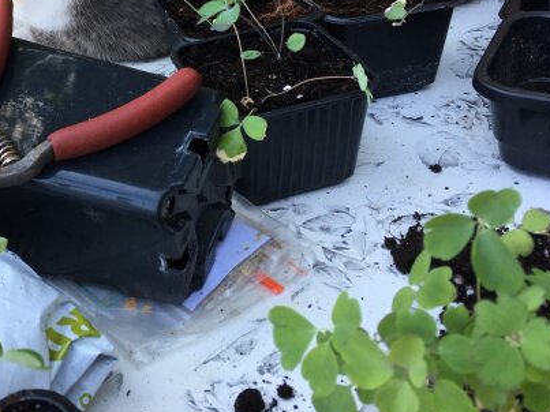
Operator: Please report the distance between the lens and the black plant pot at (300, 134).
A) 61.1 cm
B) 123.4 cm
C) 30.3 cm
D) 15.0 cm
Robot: A) 61.1 cm
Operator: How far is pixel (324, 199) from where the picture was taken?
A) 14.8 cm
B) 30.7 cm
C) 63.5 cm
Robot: C) 63.5 cm
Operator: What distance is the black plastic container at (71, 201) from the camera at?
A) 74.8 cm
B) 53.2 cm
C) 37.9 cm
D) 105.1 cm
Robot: B) 53.2 cm
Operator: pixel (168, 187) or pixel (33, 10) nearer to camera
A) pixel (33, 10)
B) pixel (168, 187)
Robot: B) pixel (168, 187)
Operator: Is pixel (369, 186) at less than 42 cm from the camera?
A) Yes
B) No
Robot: B) No
